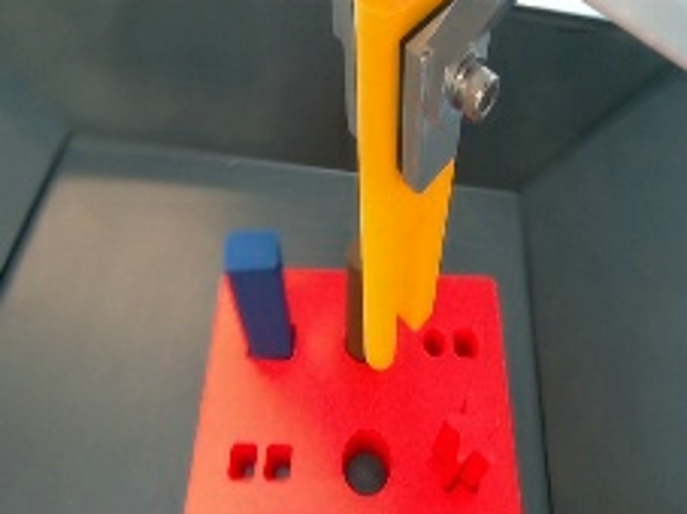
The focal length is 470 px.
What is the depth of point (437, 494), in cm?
32.8
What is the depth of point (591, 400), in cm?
37.5
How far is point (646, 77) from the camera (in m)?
0.433
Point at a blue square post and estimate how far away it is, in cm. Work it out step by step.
Position in the image: (255, 261)
Opposite edges: (238, 298), (283, 292)
Span in the image = sqrt((283 - 238)**2 + (298 - 292)**2) = 45 px
Physical span ~ 2.9 cm
Depth = focal length * physical span / span in the image = 470 * 2.9 / 45 = 30.3 cm
